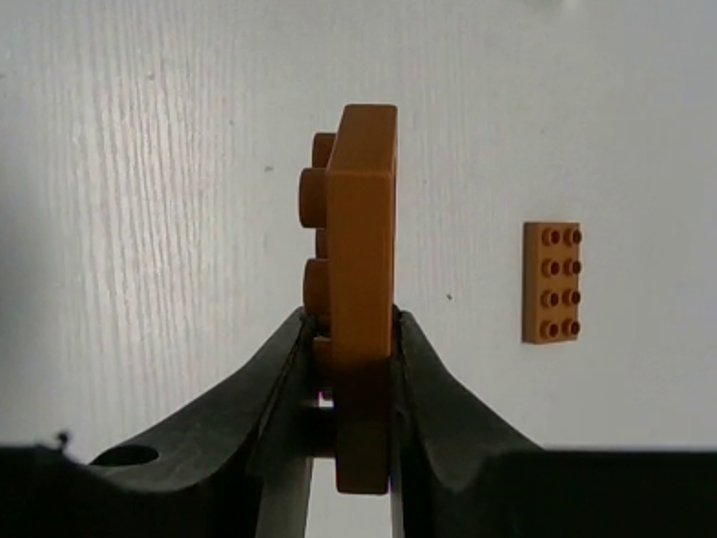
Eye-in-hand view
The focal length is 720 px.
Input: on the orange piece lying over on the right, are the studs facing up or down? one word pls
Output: up
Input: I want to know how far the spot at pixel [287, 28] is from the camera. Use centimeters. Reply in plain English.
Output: The estimated depth of the spot at pixel [287, 28] from the camera is 29.5 cm.
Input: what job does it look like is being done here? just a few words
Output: picking up or stacking toy bricks
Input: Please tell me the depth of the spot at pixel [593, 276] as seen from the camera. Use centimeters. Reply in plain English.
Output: From the lens, the spot at pixel [593, 276] is about 40.1 cm away.
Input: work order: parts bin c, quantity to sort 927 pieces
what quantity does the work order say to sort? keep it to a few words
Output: 927 pieces
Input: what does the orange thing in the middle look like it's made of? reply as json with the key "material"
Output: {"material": "plastic"}
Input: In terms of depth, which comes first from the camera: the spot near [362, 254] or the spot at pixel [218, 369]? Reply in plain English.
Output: Comparing the spot near [362, 254] with the spot at pixel [218, 369], the nearer to the camera is the spot near [362, 254].
